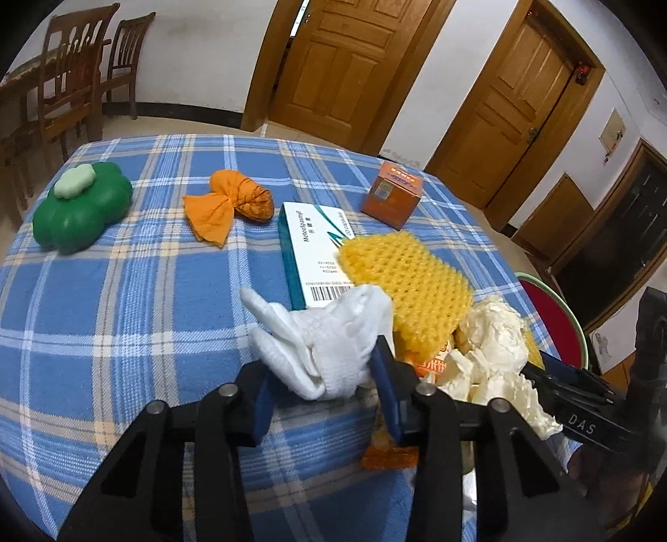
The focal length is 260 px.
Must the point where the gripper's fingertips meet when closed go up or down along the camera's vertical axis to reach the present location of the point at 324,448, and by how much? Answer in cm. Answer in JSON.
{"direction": "down", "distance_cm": 4.9}

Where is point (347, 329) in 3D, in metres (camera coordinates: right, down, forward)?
(0.007, 0.022, 0.103)

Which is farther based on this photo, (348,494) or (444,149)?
(444,149)

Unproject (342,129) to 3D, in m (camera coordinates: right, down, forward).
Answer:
(0.085, -1.104, 1.707)

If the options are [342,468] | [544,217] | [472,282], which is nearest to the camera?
[342,468]

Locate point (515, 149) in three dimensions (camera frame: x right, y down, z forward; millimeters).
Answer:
(1606, -1096, 1592)

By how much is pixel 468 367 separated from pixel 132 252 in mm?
203

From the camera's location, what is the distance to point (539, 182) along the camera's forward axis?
152.3 centimetres

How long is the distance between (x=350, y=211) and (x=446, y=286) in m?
0.120

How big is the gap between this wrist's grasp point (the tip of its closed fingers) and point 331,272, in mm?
42

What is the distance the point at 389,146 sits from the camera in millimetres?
1565

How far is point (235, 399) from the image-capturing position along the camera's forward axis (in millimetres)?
72

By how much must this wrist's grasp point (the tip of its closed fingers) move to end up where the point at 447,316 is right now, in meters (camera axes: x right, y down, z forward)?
(0.068, -0.011, 0.006)

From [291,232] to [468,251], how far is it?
218 millimetres

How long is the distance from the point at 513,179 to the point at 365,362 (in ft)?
8.114

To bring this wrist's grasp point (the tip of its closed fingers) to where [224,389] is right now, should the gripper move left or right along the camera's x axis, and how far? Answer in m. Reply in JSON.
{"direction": "left", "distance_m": 0.036}

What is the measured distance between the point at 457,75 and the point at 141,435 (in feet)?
6.146

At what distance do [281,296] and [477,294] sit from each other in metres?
0.188

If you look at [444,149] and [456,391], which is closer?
[456,391]

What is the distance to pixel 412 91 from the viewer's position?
123.9cm

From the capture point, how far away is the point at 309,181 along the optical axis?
24.7cm

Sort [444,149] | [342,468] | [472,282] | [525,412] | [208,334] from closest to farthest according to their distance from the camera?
[525,412] → [342,468] → [208,334] → [472,282] → [444,149]

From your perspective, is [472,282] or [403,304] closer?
[403,304]

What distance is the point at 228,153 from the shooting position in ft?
0.779

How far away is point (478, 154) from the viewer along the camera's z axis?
1695 mm

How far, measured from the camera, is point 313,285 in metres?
0.140

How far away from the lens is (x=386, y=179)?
21.1 cm
